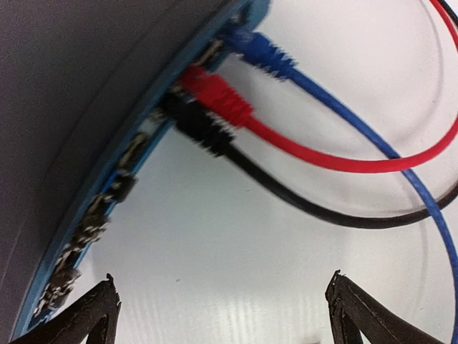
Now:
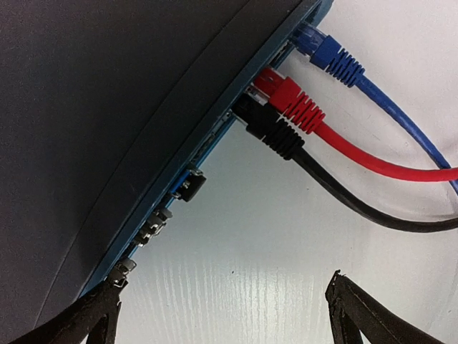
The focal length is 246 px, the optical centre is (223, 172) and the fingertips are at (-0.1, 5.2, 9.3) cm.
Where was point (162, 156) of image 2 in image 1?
[90, 155]
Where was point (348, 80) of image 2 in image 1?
[280, 74]
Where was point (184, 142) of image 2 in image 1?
[110, 140]
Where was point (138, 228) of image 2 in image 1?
[72, 230]
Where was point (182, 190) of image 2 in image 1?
[114, 191]
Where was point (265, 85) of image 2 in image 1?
[192, 84]
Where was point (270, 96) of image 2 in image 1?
[196, 94]
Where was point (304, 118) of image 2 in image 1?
[232, 113]
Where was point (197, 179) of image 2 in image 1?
[129, 180]
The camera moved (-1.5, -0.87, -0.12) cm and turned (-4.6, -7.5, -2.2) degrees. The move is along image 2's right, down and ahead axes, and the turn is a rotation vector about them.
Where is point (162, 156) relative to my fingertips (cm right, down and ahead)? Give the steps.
Same point in image 1: (90, 155)
Lens distortion: too large to triangulate
Estimated depth ≈ 8.6 cm
Right of the camera = (x - centre x) * depth / focal length = (162 - 223) * 8.6 / 246 = -2.1 cm
Down from the camera = (y - centre y) * depth / focal length = (156 - 172) * 8.6 / 246 = -0.6 cm
Offset = (right, down, depth) - fingertips = (-2.1, -0.6, 8.6) - (-0.1, 5.2, 9.3) = (-2.0, -5.8, -0.7) cm
Between the fingers? no
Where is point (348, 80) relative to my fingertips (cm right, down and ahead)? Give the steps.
Same point in image 1: (280, 74)
Lens distortion: too large to triangulate
Estimated depth ≈ 9.1 cm
Right of the camera ≈ 5.3 cm
Down from the camera ≈ -3.9 cm
Offset = (right, down, depth) - fingertips = (5.3, -3.9, 9.1) - (-0.1, 5.2, 9.3) = (5.4, -9.1, -0.2) cm
Between the fingers? no
